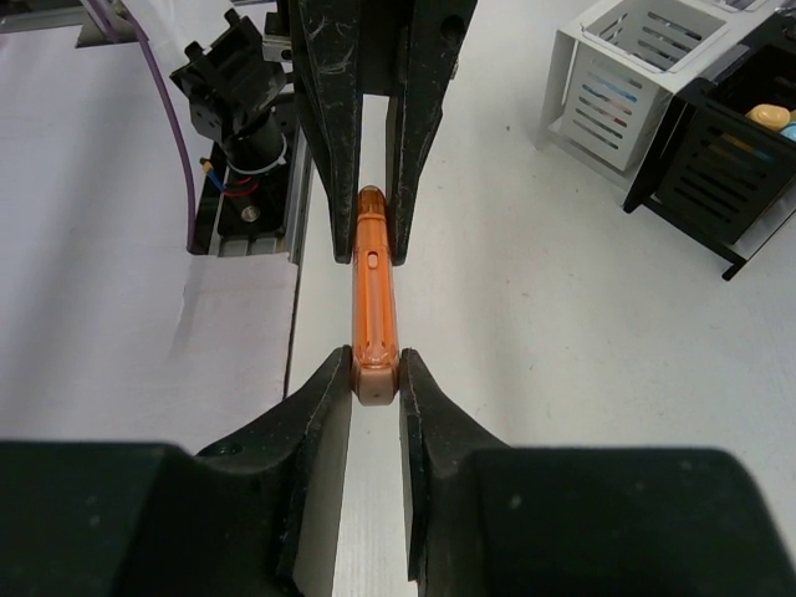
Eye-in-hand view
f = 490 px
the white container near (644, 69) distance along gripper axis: 275 mm
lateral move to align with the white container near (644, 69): right 184 mm
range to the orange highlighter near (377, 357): 133 mm
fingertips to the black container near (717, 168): 345 mm
